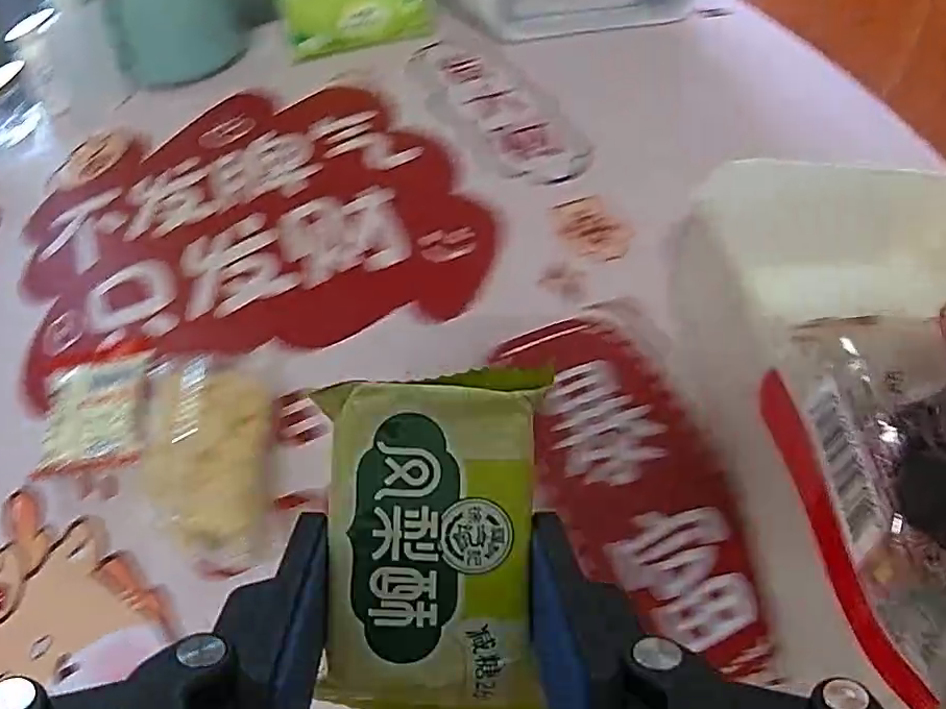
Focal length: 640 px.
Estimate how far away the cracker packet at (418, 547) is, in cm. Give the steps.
True size ≈ 3.3 cm
Endpoints: (329, 546), (528, 549)
Size in the image = √((528 − 329)² + (549 − 546)²) = 199 px
Depth = focal length × true size / size in the image = 640 × 3.3 / 199 = 10.6 cm
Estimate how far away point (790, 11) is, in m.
1.639
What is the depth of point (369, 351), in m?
0.345
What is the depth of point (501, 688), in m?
0.095
